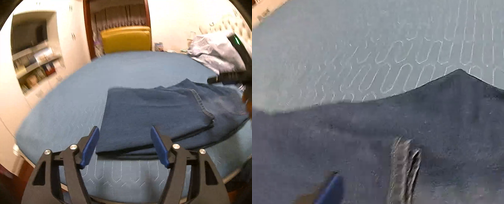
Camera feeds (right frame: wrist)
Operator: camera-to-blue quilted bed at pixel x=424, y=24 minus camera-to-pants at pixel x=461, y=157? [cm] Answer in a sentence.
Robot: That's about 20.3 centimetres.
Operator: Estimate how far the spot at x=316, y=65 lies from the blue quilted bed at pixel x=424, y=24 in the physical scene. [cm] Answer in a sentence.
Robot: I get 21.0 centimetres.
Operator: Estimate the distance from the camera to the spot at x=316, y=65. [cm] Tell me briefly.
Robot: Around 39.5 centimetres.
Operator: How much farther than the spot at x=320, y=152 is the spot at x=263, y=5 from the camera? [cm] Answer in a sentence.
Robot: The gap is 133.9 centimetres.
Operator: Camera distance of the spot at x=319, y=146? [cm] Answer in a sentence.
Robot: The depth is 25.8 centimetres.
